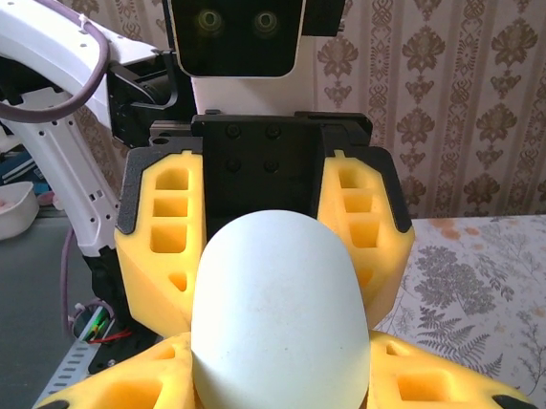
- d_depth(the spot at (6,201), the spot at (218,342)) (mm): 780
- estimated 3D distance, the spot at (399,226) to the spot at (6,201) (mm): 991
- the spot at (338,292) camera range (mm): 87
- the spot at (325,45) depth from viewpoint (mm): 639
